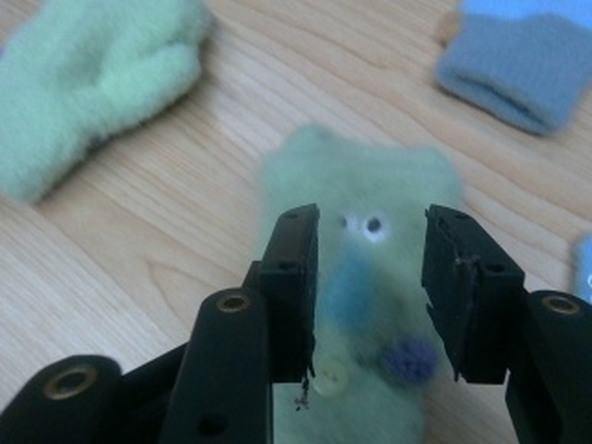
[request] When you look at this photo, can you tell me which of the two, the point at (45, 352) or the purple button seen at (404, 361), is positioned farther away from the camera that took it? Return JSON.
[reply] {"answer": "point at (45, 352)"}
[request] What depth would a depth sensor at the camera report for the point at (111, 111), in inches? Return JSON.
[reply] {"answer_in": 6.3}
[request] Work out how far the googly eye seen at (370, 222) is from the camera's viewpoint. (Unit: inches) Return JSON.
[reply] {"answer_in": 5.0}
